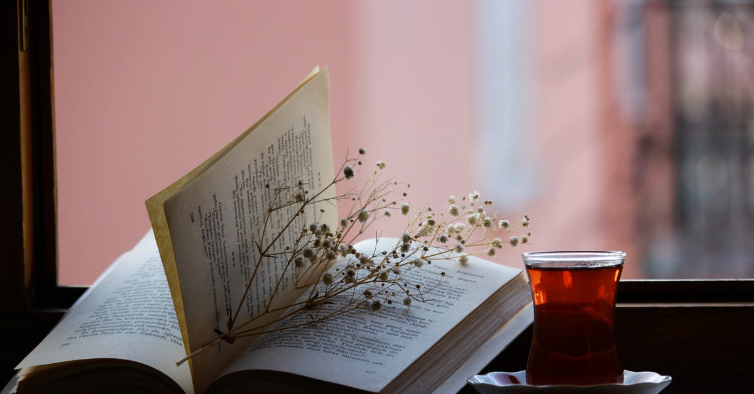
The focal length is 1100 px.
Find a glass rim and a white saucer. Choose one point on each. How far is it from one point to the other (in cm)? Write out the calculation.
Glass rim: at (573, 257), depth ≈ 63.3 cm
White saucer: at (521, 386), depth ≈ 59.0 cm
Gap across the image ≈ 7.6 cm
Depth gap = 63.3 - 59.0 = 4.3 cm
Distance = √(gap across the image² + depth gap²) = √(7.6² + 4.3²) = 8.7 cm
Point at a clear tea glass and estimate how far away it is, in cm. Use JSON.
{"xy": [573, 318], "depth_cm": 62.5}
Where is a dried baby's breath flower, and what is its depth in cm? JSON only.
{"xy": [350, 266], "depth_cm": 71.2}
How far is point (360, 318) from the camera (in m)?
0.684
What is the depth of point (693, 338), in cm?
77.1
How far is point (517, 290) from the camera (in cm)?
73.7
